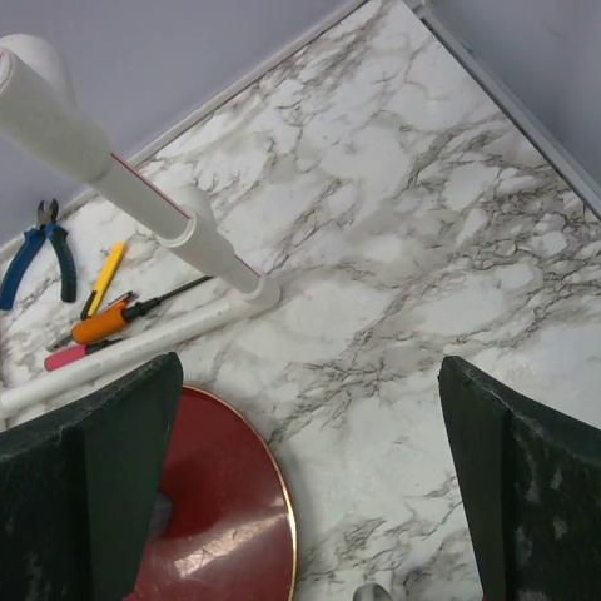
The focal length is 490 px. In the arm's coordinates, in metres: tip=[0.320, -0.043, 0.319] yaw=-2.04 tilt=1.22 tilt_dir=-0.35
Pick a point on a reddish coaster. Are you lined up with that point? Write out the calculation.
Reddish coaster: pixel (227, 547)
Where the gripper would land if lowered straight down: (434, 433)
Gap right in the picture ≈ -0.195 m
Gap up in the picture ≈ -0.097 m
Picture right, in the arm's axes = (cos(yaw), sin(yaw)) = (cos(-2.04), sin(-2.04)) = (-0.452, -0.892)
Picture up, in the arm's axes = (-sin(yaw), cos(yaw)) = (0.892, -0.452)
Move = gap right × picture right + gap up × picture up = -0.195 × (-0.452, -0.892) + (-0.097) × (0.892, -0.452) = (0.002, 0.218) m
Goal = tip + move = (0.320, -0.043) + (0.002, 0.218) = (0.322, 0.175) m
Distance to move = √(0.002² + 0.218²) = 0.218 m
Lined up (within 0.02 m)? 0.218 ≥ 0.02, so no
